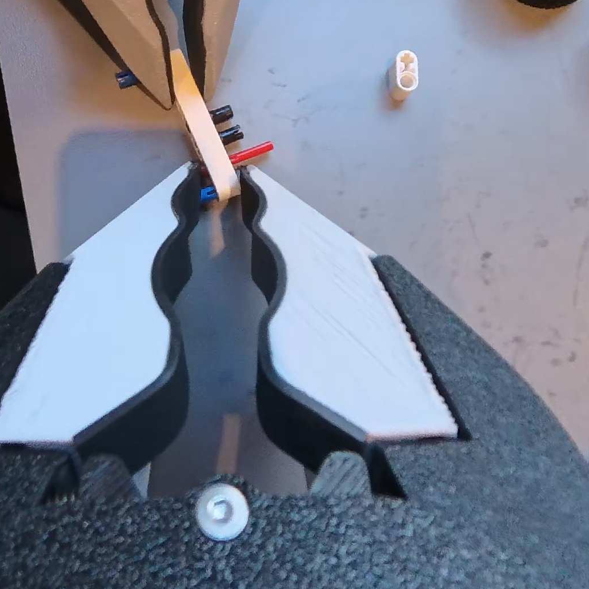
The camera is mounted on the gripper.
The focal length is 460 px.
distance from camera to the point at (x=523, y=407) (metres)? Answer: The camera is 0.077 metres from the point at (x=523, y=407).
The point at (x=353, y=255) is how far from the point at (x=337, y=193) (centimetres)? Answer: Roughly 6.2 centimetres.
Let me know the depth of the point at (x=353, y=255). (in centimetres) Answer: Its depth is about 10.1 centimetres.
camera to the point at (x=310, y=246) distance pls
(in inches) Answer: I'd say 4.0 inches.
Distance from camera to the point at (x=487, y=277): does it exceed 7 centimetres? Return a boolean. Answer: True
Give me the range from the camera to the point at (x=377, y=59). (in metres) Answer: The camera is 0.163 metres from the point at (x=377, y=59).
